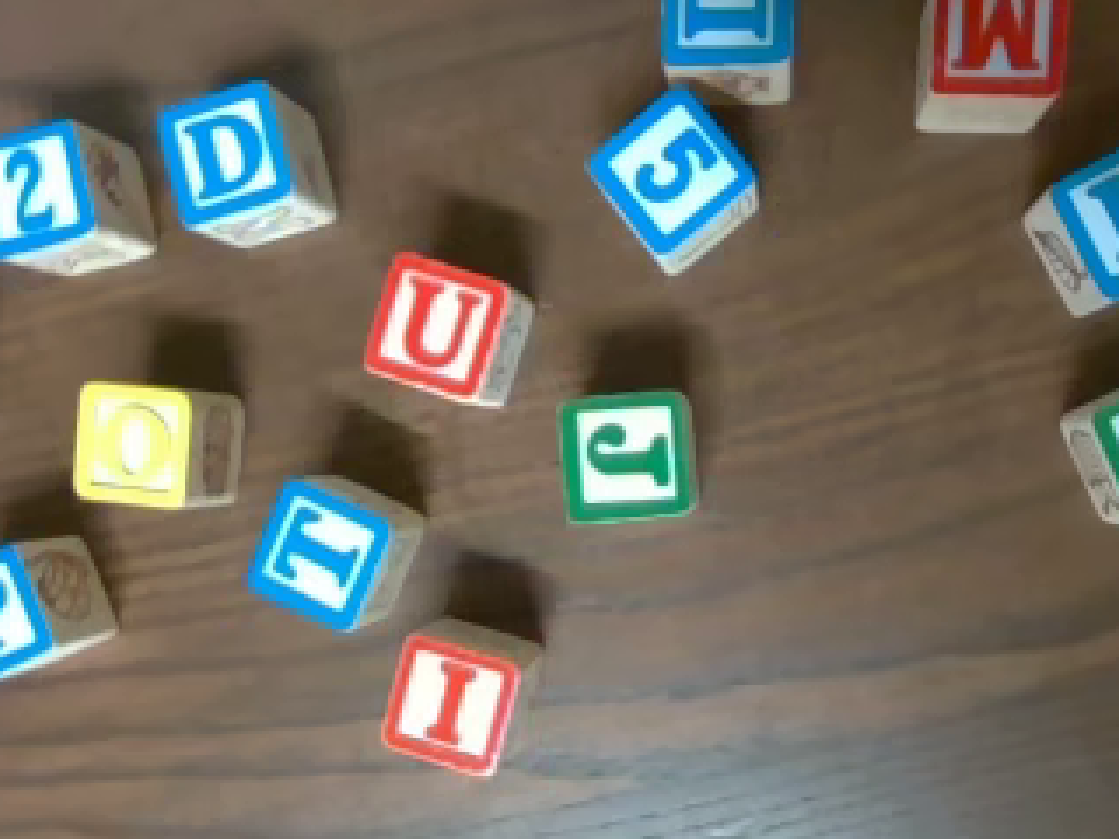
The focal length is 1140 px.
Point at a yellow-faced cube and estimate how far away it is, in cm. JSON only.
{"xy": [159, 431], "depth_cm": 28.3}
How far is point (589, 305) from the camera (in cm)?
30.0
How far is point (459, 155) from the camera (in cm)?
30.1
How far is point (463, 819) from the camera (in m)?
0.312
